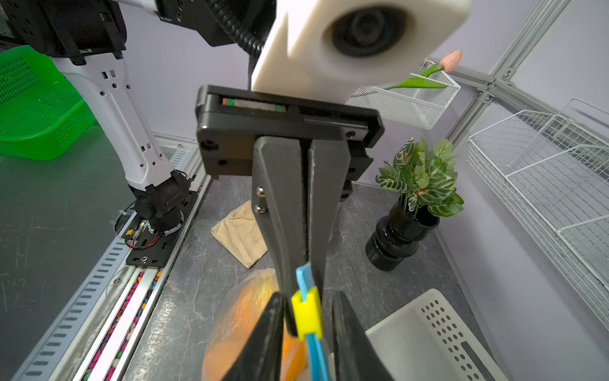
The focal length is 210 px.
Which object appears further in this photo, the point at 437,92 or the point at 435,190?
the point at 437,92

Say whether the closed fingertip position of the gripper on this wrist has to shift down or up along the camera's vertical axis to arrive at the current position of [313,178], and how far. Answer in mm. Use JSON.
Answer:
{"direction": "up", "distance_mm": 54}

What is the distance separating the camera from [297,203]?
0.09 meters

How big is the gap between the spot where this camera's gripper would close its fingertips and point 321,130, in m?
0.08

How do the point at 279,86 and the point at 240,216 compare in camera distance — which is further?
the point at 240,216

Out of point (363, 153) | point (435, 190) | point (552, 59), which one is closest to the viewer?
point (363, 153)

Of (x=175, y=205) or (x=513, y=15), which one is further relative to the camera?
(x=513, y=15)

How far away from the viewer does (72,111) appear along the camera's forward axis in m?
0.55

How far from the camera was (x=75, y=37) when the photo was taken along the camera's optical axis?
24.9cm

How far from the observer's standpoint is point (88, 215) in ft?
1.57

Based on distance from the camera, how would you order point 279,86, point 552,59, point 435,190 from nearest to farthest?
point 279,86, point 435,190, point 552,59

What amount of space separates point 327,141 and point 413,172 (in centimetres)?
34.9

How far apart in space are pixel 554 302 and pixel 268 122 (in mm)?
650

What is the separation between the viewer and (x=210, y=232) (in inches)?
20.29

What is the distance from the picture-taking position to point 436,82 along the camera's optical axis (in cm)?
48.6

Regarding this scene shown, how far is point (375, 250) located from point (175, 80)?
694 millimetres

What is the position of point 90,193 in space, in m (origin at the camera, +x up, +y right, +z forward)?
(-0.017, -0.521, 0.516)

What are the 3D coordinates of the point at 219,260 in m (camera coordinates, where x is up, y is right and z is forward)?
(-0.155, -0.191, 0.476)

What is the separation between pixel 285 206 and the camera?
9.0 cm

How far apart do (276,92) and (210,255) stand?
46.3 cm

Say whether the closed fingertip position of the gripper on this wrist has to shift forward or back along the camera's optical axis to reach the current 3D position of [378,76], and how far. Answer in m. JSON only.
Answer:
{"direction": "back", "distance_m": 0.035}

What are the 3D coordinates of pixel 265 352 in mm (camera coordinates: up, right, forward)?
(-46, -12, 63)

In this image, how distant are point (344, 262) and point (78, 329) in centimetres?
50.8

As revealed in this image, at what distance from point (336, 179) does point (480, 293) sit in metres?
0.69

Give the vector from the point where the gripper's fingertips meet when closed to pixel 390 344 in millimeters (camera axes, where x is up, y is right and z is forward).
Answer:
(-249, 171, 336)

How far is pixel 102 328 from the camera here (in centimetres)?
35.8

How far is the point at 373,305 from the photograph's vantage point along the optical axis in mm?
479
